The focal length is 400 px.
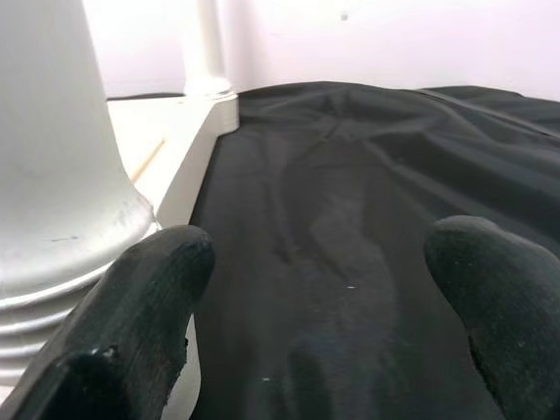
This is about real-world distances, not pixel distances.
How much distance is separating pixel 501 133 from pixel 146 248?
374 mm

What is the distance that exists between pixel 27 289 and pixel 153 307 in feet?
0.123

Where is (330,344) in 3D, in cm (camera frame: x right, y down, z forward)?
(2.3, 6.0, 17.9)

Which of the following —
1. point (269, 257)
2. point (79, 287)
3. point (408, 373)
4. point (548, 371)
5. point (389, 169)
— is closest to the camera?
point (548, 371)

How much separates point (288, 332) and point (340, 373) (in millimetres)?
31

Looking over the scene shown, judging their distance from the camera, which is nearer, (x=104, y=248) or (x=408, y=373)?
(x=104, y=248)

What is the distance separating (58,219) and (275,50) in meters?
0.467

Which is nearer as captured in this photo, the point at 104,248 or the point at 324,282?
the point at 104,248

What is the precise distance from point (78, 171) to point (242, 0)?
0.464 metres

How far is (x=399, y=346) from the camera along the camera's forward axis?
17.5cm

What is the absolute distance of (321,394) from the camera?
0.158m

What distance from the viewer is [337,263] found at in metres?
0.231

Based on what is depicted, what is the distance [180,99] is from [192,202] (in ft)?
0.591

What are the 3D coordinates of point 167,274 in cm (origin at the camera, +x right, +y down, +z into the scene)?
(-2.1, 1.2, 7.6)

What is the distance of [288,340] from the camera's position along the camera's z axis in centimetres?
18.2

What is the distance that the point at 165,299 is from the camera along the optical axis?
7.4 centimetres

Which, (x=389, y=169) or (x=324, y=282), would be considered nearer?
(x=324, y=282)

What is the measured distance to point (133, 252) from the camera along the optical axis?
80 millimetres

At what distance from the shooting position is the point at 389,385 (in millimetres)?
159

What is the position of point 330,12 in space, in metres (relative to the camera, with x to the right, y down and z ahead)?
(0.064, -0.253, 0.497)

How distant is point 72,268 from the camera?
0.091 m

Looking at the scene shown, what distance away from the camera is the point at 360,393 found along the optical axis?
157 mm

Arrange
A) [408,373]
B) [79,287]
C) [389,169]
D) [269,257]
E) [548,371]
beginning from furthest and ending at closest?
[389,169], [269,257], [408,373], [79,287], [548,371]
